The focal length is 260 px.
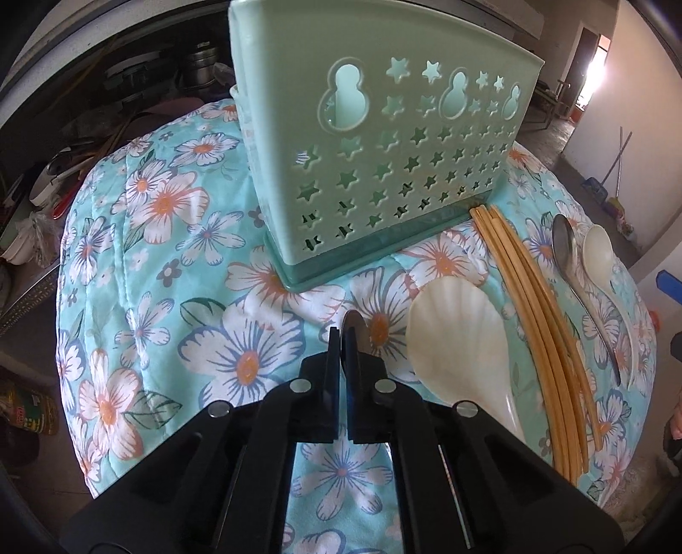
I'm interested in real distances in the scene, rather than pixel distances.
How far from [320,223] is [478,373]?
0.404 feet

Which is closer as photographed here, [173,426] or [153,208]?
[173,426]

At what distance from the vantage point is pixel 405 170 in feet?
0.42

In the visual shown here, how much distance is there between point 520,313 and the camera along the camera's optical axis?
5.78 inches

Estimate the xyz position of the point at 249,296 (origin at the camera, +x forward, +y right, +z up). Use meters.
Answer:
(0.141, -0.053, -0.015)

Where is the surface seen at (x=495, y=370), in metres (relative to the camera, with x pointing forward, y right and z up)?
(0.130, 0.092, -0.060)

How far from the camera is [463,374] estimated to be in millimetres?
130

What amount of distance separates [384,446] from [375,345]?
0.06m

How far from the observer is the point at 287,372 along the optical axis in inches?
4.83

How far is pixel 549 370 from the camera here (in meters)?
0.12

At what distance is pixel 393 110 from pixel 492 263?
131 millimetres

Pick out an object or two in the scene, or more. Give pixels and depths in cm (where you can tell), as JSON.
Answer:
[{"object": "green utensil holder", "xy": [384, 141], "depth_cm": 10.6}, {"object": "metal spoon", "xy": [359, 328]}, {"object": "shell-shaped white spoon", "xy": [460, 341], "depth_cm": 13.9}, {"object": "quilted turquoise cloth", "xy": [141, 273], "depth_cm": 13.6}]

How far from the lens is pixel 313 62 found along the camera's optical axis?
0.214 feet

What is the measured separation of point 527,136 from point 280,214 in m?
2.61

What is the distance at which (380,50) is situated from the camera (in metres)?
0.07

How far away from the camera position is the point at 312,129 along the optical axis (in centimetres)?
8.6

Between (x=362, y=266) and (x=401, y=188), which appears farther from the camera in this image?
(x=362, y=266)

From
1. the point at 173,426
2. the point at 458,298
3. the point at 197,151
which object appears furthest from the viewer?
the point at 197,151
